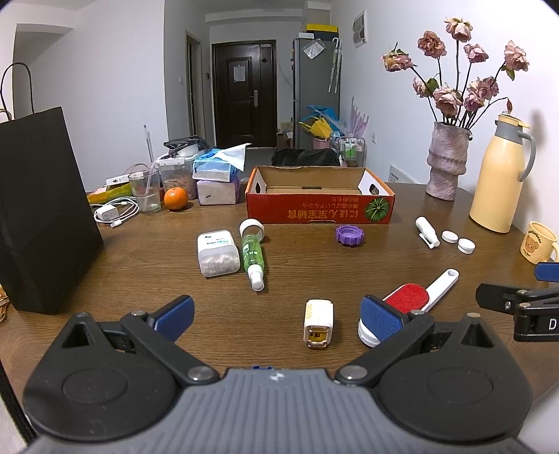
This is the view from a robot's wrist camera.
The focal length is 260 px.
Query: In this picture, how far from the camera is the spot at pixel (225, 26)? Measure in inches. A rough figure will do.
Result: 144 in
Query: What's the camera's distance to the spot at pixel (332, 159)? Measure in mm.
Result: 1774 mm
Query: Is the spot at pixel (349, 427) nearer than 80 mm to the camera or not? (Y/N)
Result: Y
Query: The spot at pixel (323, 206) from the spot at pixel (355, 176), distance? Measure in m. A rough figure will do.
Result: 0.27 m
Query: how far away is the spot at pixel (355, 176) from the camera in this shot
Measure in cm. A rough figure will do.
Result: 76 cm
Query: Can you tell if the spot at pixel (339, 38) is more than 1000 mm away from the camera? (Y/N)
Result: Y
